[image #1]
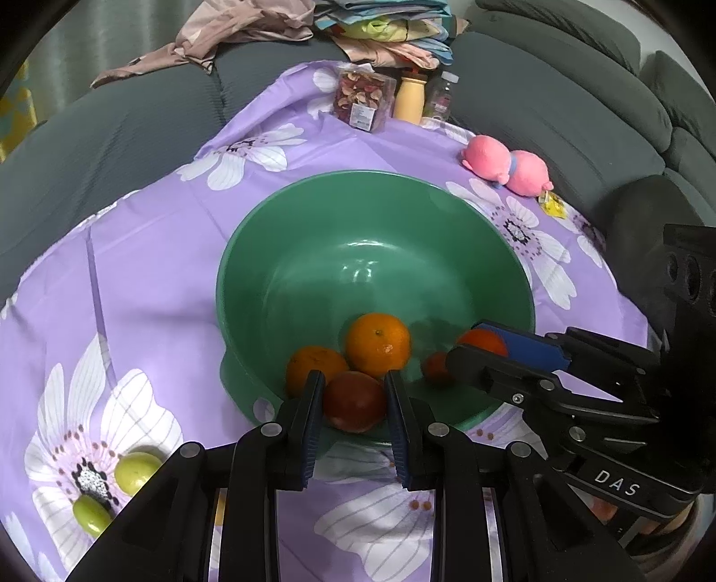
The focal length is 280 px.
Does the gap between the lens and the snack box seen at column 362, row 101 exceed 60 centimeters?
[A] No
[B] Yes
A
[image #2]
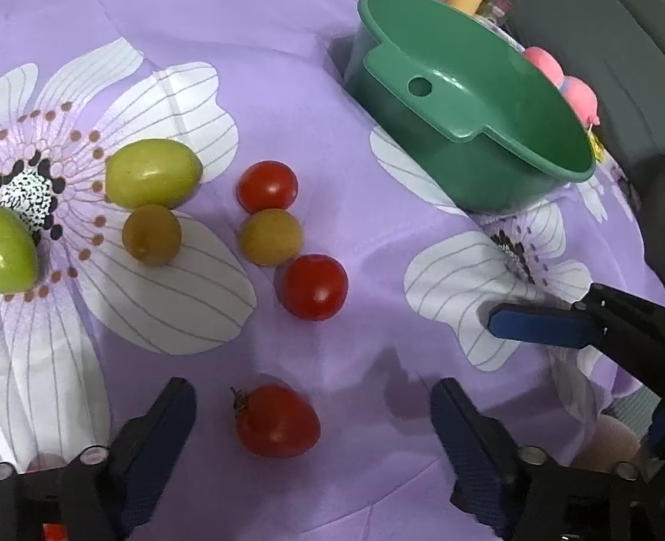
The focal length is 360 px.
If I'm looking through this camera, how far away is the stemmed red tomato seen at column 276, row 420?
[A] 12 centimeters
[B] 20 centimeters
A
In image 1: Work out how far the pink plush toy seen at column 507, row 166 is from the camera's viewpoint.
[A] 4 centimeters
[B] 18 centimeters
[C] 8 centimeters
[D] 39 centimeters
D
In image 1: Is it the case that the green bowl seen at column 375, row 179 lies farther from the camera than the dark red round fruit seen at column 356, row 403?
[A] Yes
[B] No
A
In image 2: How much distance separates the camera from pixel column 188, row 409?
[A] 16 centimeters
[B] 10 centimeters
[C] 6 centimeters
B
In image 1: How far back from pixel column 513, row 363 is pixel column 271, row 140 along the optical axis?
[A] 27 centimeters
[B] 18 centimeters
A
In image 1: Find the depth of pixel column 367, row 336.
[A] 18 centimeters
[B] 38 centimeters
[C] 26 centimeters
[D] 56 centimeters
A
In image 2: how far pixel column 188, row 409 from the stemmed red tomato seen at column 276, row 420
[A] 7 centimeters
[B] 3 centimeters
B
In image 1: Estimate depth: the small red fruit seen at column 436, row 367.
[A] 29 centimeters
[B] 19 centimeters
B
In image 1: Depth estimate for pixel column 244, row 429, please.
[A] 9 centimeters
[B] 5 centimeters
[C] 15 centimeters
C
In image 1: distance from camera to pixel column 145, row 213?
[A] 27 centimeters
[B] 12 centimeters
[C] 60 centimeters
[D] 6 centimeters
A
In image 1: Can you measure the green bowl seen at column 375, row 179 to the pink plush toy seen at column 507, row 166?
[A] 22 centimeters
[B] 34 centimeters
B
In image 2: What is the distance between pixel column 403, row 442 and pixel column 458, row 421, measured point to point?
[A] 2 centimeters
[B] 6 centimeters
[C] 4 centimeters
B
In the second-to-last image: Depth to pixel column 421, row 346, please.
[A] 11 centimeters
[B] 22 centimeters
B
